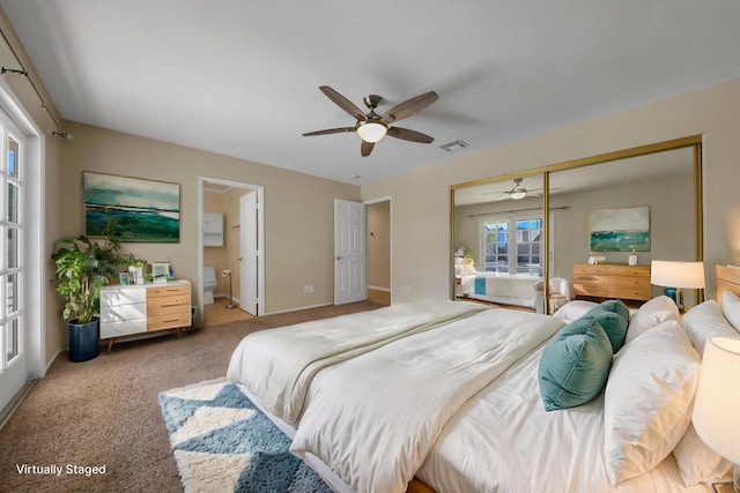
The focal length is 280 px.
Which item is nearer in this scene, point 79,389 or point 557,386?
point 557,386

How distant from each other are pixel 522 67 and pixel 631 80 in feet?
3.36

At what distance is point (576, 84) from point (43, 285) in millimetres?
4977

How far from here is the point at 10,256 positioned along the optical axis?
7.26 ft

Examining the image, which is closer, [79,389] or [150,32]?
[150,32]

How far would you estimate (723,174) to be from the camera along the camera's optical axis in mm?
2428

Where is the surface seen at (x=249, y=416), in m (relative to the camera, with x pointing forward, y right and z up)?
(1.89, -0.81, -1.13)

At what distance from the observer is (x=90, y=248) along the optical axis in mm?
3029

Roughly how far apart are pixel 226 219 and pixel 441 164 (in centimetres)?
478

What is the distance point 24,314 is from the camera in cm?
241

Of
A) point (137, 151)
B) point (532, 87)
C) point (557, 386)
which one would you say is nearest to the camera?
point (557, 386)

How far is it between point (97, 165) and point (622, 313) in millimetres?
5147

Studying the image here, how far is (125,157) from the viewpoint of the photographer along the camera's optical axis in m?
3.51

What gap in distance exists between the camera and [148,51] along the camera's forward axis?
2047mm

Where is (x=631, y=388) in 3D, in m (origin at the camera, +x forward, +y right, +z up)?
(0.87, 0.81, -0.44)

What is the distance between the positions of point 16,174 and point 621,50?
472 centimetres

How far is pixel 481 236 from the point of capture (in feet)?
13.5

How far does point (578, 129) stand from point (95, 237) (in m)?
5.69

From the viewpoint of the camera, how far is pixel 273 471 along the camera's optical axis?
1.44 m

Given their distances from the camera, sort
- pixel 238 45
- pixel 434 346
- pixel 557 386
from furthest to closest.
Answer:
pixel 238 45
pixel 434 346
pixel 557 386

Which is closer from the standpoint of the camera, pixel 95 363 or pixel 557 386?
pixel 557 386

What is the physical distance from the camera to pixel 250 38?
6.37 feet

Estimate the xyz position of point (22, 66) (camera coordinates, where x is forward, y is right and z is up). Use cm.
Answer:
(189, -231, 120)
